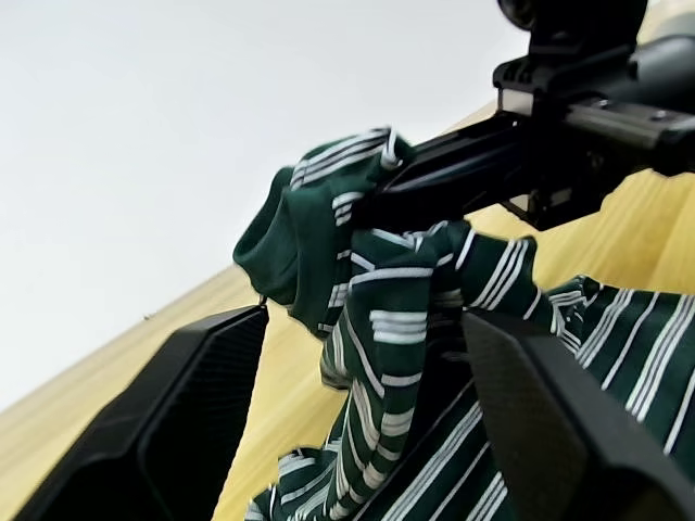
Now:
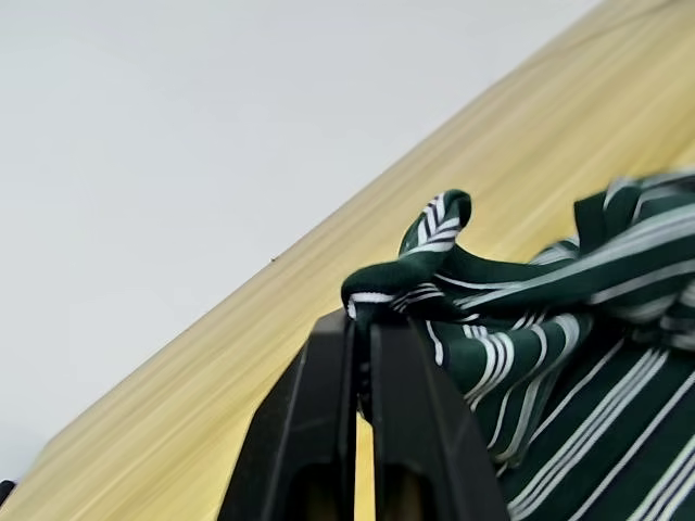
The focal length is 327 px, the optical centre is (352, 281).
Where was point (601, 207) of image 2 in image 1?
moved
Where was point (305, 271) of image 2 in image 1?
hidden
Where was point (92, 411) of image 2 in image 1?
out of view
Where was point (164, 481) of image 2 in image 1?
out of view
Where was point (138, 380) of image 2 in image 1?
out of view
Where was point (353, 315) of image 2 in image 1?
on the gripper
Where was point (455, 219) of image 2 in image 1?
moved
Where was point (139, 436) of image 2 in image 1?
out of view
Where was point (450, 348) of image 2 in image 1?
on the gripper
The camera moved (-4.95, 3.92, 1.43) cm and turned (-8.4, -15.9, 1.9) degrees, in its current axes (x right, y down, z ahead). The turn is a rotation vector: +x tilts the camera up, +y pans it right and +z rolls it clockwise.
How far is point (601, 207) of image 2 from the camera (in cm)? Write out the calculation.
Match in image 1: it moved, so can't triangulate
Estimated depth ~ 17.2 cm
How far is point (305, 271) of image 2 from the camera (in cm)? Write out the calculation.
Match in image 1: hidden, so can't triangulate
Estimated depth ~ 60.4 cm
